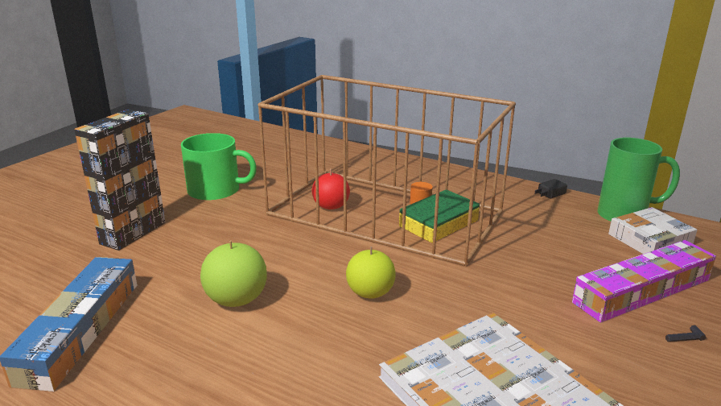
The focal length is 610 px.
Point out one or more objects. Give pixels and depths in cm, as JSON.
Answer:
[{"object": "box", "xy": [642, 279], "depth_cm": 72.2}, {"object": "mug", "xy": [632, 177], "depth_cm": 89.3}, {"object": "hex key", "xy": [687, 336], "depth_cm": 67.9}]

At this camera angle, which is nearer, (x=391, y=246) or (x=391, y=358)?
(x=391, y=358)

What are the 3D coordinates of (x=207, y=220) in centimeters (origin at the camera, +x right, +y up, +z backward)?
(-23.5, -2.6, -93.3)

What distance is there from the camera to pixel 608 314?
2.332 ft

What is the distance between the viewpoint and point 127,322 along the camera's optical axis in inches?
27.84

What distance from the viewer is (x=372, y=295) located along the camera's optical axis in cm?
73.1

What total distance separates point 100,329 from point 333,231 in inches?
13.55

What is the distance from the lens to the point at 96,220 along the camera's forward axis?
0.845m

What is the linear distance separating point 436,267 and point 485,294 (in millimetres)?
82

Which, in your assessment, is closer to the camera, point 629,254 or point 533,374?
point 533,374

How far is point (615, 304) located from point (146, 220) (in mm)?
640

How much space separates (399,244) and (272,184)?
300mm

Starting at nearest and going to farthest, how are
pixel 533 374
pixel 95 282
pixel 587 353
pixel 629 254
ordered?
1. pixel 533 374
2. pixel 587 353
3. pixel 95 282
4. pixel 629 254

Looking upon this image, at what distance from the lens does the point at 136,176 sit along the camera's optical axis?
851 mm

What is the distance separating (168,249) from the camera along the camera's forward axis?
855mm

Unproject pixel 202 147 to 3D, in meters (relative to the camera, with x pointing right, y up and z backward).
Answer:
(-0.269, 0.095, -1.037)

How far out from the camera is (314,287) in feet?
2.533

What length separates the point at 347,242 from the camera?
0.874 metres
